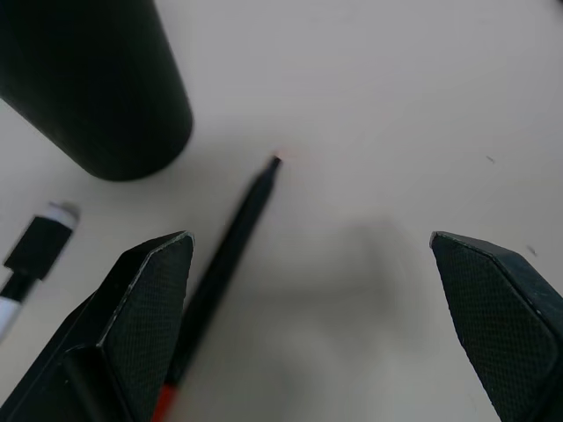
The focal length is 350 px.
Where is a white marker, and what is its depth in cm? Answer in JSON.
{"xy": [32, 256], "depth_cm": 14.0}
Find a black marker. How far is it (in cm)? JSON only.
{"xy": [230, 256], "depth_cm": 13.8}
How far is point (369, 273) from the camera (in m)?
0.131
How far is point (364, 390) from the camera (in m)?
0.107
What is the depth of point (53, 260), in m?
0.144
